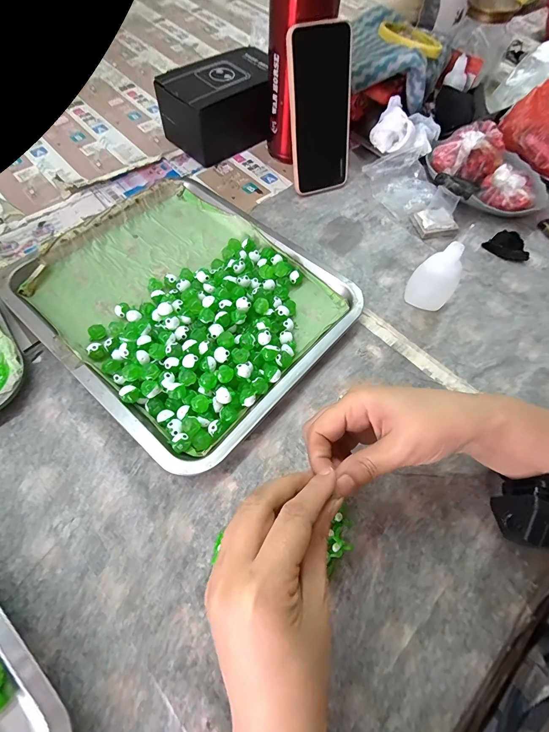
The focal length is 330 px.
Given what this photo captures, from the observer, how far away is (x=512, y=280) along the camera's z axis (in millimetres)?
391

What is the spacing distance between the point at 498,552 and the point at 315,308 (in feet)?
0.870

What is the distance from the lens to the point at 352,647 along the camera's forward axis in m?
0.227

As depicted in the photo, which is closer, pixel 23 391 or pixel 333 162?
pixel 23 391

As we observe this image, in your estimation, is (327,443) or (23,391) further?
(23,391)

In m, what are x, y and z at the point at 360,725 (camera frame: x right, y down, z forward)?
(0.056, 0.232, 0.212)

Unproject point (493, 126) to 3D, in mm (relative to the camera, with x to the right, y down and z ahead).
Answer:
(278, -305, 418)

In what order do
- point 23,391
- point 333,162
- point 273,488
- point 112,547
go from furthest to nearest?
point 333,162 > point 23,391 > point 112,547 > point 273,488

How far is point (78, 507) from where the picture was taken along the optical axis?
0.864 ft

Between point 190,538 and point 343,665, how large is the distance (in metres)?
0.135

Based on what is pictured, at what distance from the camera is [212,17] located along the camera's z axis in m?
0.696

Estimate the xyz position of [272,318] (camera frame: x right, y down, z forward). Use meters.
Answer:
(-0.002, -0.048, 0.335)

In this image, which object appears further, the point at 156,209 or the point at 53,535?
the point at 156,209

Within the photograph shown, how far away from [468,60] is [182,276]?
1.785 feet

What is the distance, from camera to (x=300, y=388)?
12.43 inches

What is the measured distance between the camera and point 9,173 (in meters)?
0.446

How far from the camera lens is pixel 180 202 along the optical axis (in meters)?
0.427

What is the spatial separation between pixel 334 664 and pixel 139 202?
48.8 cm

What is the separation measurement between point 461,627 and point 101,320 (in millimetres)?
405

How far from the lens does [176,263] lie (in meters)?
0.385

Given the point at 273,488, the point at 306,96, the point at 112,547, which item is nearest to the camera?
the point at 273,488

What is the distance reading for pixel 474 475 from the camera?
0.279m

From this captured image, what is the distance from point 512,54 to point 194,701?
108.9 centimetres
